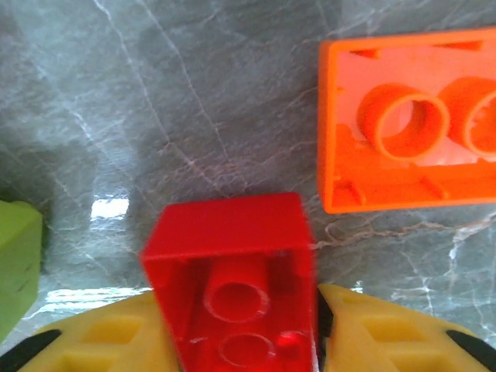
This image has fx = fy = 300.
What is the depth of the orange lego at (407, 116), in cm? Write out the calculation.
Physical size ≈ 3.2 cm
Endpoints: (402, 36), (413, 207)
Apparent size = √((413 − 402)² + (207 − 36)²) = 171 px
Depth = focal length × physical size / apparent size = 300 × 3.2 / 171 = 5.6 cm
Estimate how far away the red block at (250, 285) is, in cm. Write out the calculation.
Physical size ≈ 3.1 cm
Endpoints: (155, 292), (313, 281)
Apparent size = √((313 − 155)² + (292 − 281)²) = 158 px
Depth = focal length × physical size / apparent size = 300 × 3.1 / 158 = 5.9 cm
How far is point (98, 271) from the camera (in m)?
0.088
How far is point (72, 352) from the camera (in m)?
0.056
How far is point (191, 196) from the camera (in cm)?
7.6
